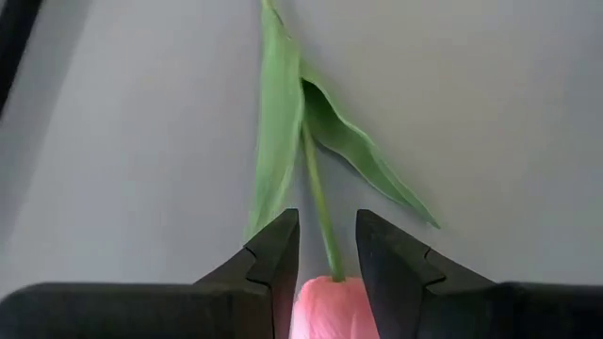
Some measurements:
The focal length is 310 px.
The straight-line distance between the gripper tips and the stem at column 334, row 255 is 1.5 cm.
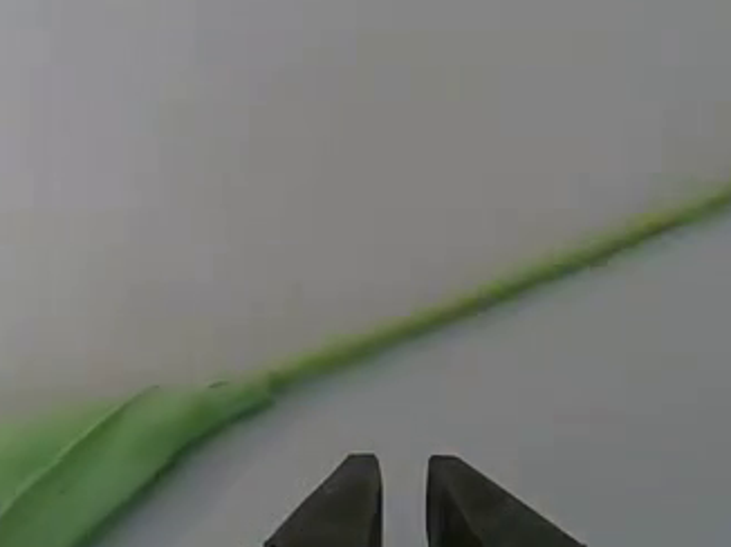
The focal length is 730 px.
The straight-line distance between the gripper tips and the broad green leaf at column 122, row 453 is 6.6 cm.
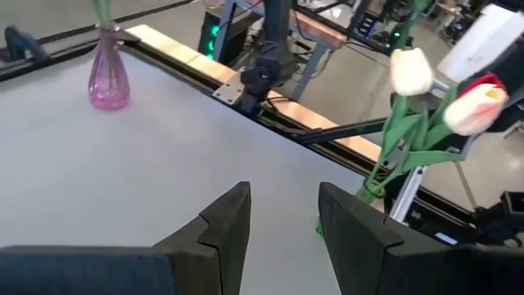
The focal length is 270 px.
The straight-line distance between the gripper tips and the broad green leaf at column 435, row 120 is 23.7 cm.
